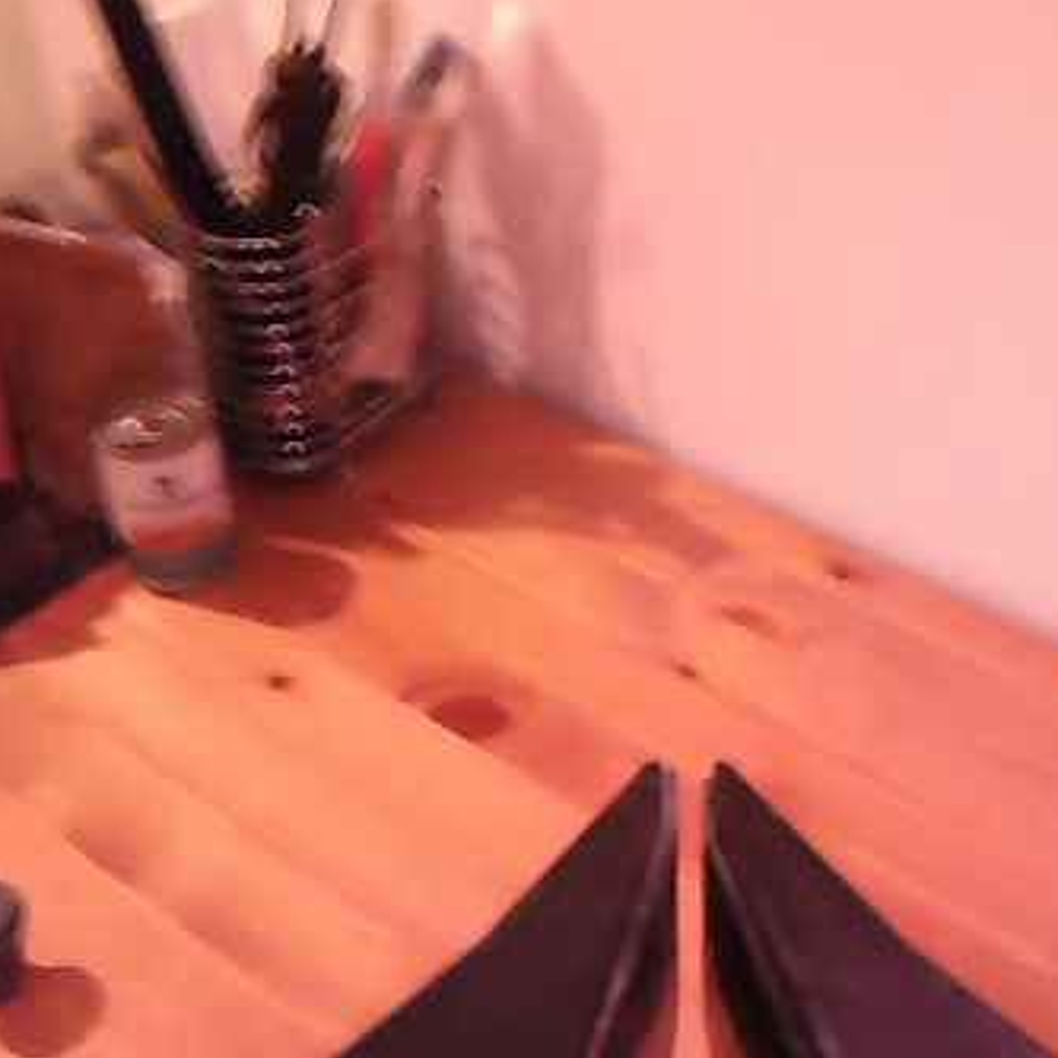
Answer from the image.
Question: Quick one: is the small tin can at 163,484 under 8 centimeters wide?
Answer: Yes

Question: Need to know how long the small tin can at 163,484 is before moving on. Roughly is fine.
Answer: 9 centimeters

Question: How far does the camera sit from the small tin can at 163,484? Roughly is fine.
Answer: 67 centimeters

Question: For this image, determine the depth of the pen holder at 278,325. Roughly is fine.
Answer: 72 centimeters

